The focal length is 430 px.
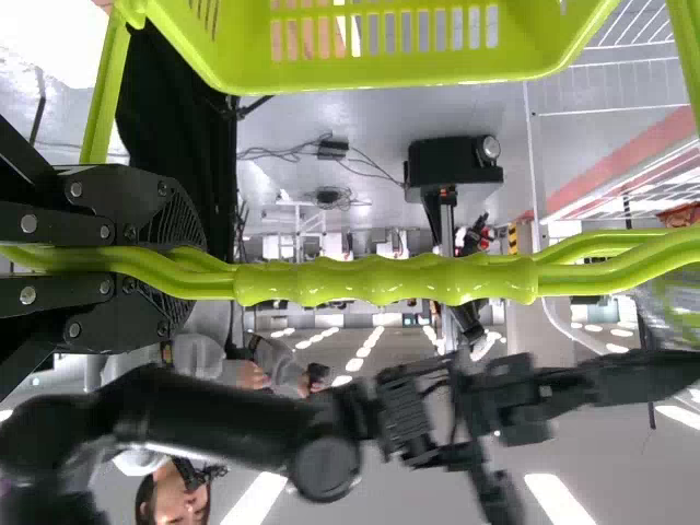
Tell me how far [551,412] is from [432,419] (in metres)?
0.11

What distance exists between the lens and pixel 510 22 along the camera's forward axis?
342 millimetres

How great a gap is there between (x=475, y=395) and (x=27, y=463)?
43.1 cm

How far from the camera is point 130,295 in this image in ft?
0.54

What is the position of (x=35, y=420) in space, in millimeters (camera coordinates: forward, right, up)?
(415, -306, -159)

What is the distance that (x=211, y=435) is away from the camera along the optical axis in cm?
40.3

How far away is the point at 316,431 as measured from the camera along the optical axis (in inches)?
15.89

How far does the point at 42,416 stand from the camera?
1.367 ft

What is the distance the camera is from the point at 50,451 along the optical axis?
0.41 metres

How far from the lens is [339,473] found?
1.309 ft

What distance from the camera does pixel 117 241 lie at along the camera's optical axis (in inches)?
6.13

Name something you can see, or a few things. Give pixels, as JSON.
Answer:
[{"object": "handle", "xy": [383, 281]}]

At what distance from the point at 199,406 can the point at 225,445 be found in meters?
0.04

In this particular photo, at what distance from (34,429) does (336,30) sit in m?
0.47

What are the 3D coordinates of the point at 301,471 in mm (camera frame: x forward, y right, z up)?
(392, -44, -196)
